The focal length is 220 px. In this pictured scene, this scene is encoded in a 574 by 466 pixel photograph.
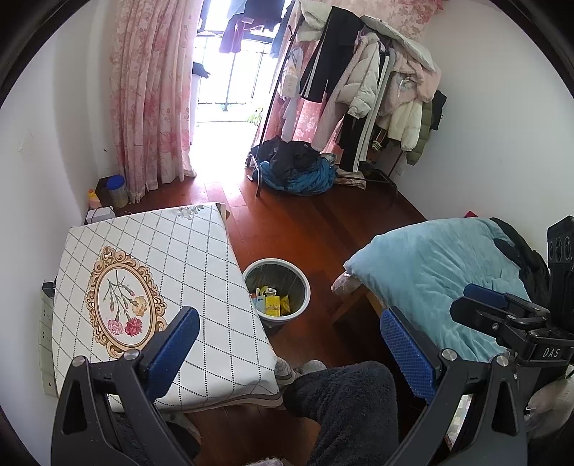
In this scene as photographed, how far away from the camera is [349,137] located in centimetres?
140.8

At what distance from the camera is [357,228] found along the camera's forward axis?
60.43 inches

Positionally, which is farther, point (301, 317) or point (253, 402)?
point (301, 317)

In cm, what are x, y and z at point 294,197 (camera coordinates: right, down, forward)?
(3.7, -33.4, 158.6)

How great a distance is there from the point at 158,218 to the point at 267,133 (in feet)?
3.757

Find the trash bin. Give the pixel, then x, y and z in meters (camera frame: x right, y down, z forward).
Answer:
[279,286], at (-0.040, 0.174, 0.887)

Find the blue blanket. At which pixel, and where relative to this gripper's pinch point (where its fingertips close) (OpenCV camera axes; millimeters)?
(438,272), offset (484, 61, 463)

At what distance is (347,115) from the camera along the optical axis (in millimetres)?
1481

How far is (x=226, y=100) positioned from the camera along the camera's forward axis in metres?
2.336

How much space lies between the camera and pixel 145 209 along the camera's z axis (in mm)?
1158

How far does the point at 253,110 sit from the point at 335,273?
2429mm

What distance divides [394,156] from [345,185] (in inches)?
25.39

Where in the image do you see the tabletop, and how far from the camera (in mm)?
(151,287), 452 mm

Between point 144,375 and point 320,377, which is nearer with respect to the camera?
point 144,375

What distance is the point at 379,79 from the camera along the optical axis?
1.027 metres

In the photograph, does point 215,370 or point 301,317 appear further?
point 301,317

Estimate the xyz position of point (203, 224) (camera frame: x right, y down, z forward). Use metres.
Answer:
(-0.259, -0.057, 0.628)

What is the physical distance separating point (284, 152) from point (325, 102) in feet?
1.481

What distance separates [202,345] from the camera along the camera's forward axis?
40.5 centimetres

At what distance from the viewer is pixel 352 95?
1061 mm
